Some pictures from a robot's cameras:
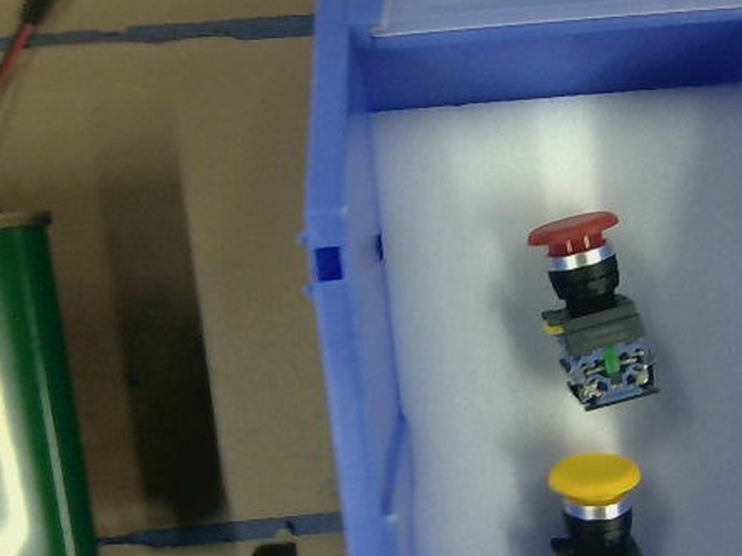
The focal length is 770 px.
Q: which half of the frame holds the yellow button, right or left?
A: right
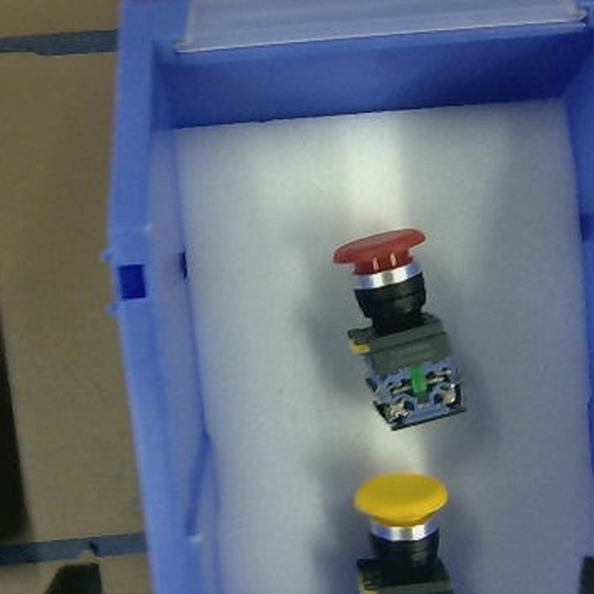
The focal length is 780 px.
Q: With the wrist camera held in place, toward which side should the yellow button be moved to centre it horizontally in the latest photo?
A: left
